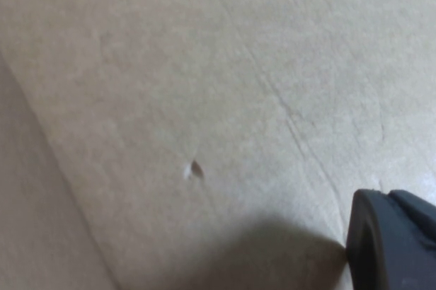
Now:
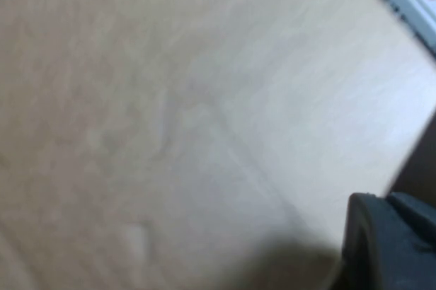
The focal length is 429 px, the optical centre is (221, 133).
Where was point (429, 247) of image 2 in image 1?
on the gripper
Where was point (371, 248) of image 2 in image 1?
on the gripper
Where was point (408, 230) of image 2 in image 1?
on the gripper
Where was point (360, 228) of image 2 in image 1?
on the gripper
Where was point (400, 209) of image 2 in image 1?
on the gripper
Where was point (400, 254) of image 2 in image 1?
on the gripper
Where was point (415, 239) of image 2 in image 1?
on the gripper
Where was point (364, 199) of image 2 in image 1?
on the gripper
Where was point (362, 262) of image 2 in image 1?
on the gripper
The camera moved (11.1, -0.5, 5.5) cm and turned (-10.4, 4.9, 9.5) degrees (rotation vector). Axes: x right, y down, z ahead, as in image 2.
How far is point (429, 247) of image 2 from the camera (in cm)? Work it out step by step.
In image 1: it moves with the camera, so can't triangulate
Depth by eye ≈ 8.7 cm
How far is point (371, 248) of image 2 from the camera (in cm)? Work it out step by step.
In image 1: it moves with the camera, so can't triangulate
Depth by eye ≈ 8.7 cm
